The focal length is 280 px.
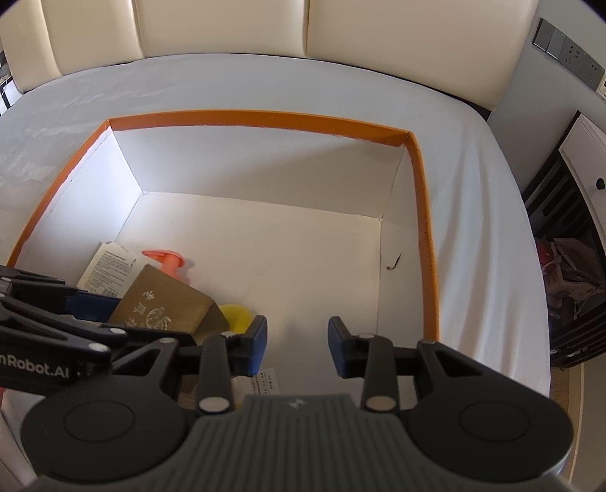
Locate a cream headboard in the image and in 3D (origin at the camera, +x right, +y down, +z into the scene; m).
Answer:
(264, 27), at (-0.080, -0.513, 0.481)

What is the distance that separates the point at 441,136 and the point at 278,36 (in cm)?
42.1

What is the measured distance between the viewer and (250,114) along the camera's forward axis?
0.21m

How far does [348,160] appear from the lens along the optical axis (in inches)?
9.27

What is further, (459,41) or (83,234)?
(459,41)

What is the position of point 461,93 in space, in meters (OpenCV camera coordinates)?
(0.369, -0.370, 0.495)

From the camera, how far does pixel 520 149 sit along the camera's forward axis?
60.8cm

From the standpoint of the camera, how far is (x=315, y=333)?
0.23m

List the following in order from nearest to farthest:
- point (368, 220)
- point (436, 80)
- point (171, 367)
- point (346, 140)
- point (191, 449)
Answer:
point (191, 449), point (171, 367), point (346, 140), point (368, 220), point (436, 80)

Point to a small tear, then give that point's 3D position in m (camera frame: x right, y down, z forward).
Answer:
(394,260), at (0.073, 0.005, 0.215)

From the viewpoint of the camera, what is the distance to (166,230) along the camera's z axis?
0.28m

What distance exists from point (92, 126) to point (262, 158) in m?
0.45

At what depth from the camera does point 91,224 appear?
0.23 m

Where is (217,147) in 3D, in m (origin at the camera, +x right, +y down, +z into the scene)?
(-0.078, -0.101, 0.245)

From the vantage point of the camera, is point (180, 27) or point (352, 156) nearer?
point (352, 156)

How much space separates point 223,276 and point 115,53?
850 millimetres

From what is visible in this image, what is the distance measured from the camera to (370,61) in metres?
0.51

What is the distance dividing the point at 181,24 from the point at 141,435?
79.9 cm

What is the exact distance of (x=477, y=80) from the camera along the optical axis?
0.45 m

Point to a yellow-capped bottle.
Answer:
[237, 316]

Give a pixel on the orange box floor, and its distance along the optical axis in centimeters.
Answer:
(284, 249), 27.6 centimeters
